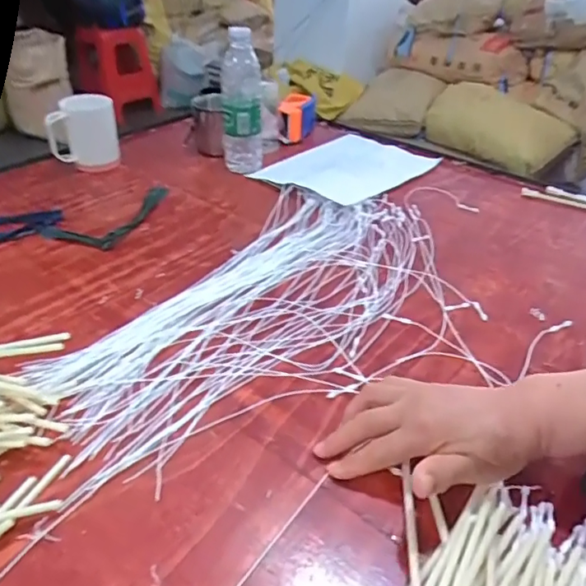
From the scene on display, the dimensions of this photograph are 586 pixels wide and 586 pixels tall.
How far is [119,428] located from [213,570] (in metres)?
0.147

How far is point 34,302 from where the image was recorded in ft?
1.852

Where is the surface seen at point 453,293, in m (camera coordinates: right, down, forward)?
(0.186, 0.000, 0.593)

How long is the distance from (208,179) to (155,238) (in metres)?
0.205

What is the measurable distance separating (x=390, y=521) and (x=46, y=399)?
11.54 inches

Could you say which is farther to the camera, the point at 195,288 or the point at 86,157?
the point at 86,157

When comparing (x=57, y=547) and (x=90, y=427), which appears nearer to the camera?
(x=57, y=547)

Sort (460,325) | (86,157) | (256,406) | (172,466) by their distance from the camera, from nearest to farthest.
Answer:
(172,466) < (256,406) < (460,325) < (86,157)

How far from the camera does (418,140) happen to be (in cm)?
259.0

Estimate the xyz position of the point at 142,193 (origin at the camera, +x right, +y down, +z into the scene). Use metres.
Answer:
(-0.227, -0.150, 0.777)

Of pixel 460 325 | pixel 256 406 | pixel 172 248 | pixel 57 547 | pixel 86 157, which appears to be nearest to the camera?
pixel 57 547

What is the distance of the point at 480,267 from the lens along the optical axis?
65.4cm

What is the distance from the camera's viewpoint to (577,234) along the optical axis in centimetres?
72.5

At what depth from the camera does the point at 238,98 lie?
827 millimetres

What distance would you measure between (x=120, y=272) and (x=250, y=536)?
0.364 metres

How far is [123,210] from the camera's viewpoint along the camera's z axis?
0.730m

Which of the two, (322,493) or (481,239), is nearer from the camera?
(322,493)

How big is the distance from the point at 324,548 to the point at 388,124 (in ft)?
8.481

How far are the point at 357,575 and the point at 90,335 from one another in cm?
34.0

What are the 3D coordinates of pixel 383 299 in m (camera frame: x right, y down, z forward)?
(0.102, 0.007, 0.579)

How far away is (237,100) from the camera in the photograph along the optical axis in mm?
826

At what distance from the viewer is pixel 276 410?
455 mm

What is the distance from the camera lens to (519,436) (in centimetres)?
36.0
